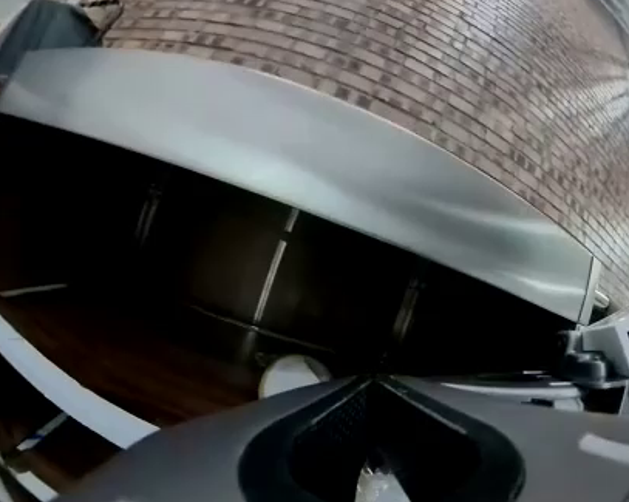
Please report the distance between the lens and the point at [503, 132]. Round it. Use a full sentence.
In camera coordinates, the point at [503, 132] has a depth of 65 centimeters.
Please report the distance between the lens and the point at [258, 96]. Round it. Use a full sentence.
In camera coordinates, the point at [258, 96] has a depth of 14 centimeters.
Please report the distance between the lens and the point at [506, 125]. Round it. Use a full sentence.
In camera coordinates, the point at [506, 125] has a depth of 65 centimeters.
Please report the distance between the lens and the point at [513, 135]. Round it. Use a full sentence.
In camera coordinates, the point at [513, 135] has a depth of 65 centimeters.
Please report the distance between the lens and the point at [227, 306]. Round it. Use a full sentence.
In camera coordinates, the point at [227, 306] has a depth of 56 centimeters.
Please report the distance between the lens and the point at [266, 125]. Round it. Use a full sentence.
In camera coordinates, the point at [266, 125] has a depth of 14 centimeters.
